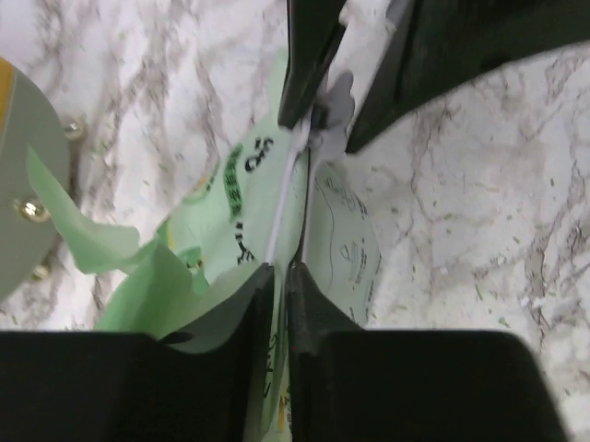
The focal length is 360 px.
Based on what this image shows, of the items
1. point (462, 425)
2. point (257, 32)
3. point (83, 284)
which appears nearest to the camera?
point (462, 425)

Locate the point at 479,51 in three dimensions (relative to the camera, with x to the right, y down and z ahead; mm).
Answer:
(50, -48, 98)

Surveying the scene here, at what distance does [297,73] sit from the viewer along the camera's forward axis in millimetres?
127

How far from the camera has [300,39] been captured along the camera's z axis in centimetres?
11.3

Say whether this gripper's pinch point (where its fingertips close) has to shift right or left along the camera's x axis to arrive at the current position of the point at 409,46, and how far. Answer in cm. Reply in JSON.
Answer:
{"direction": "right", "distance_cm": 4.6}

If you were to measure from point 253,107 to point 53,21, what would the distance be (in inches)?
9.66

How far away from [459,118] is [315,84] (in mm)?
218

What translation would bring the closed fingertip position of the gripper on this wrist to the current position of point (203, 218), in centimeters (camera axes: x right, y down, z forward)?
(-5.4, -2.3, 8.5)

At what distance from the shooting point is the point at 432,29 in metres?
0.111

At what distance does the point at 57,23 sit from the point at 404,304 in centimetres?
45.1

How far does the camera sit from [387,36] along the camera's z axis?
31.3 cm

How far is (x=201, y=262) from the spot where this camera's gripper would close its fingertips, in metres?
0.098

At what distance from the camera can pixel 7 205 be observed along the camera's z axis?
0.298 meters

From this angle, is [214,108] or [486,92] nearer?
[486,92]

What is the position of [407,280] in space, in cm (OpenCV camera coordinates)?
(9.5, 4.7, 31.2)

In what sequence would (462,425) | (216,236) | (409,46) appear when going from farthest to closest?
1. (216,236)
2. (409,46)
3. (462,425)

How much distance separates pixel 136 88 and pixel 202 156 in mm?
100

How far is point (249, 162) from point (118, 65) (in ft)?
0.811

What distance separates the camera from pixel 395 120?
0.448 feet

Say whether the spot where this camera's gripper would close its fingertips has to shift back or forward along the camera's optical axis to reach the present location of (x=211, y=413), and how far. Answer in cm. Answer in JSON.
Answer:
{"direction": "back", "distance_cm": 9.2}

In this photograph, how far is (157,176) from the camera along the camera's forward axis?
357 mm

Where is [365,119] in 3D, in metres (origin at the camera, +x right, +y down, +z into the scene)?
(0.028, -0.044, 0.148)

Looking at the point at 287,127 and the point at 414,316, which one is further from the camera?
the point at 414,316

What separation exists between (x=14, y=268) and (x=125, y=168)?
0.133 meters

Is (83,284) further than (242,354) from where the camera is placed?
Yes

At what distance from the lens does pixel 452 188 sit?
0.999 feet

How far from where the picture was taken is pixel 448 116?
304mm
